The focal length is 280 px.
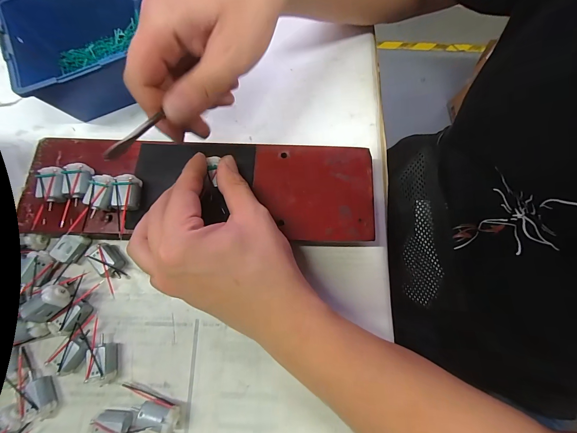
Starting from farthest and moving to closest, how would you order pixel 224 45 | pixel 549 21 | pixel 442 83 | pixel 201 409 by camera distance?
pixel 442 83 → pixel 549 21 → pixel 201 409 → pixel 224 45

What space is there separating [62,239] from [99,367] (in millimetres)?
106

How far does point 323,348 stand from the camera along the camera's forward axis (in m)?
0.161

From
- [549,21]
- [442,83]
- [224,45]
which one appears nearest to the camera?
[224,45]

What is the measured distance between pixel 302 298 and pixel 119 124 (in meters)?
0.253

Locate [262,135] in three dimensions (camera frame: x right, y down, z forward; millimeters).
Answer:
(-26, -81, 277)

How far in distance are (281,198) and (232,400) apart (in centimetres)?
16.1

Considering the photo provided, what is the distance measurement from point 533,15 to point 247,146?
0.307 m

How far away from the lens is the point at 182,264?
156 mm

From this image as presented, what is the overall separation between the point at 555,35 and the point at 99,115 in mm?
460

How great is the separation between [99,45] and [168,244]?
0.274 meters

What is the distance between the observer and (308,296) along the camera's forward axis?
16.6 cm

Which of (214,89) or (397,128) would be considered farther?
(397,128)

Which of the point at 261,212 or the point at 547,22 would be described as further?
the point at 547,22

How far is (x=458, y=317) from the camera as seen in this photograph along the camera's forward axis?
31.5 cm

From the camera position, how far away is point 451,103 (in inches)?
45.94

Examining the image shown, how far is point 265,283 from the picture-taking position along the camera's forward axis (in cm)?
16.1

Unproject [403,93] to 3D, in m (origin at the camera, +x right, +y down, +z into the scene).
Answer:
(0.538, -0.580, 1.301)

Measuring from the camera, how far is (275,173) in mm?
234

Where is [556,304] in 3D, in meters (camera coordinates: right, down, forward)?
(0.277, 0.091, 0.286)

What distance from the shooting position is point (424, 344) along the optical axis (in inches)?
12.24

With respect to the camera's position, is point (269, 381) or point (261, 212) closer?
point (261, 212)

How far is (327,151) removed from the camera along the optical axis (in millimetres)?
241
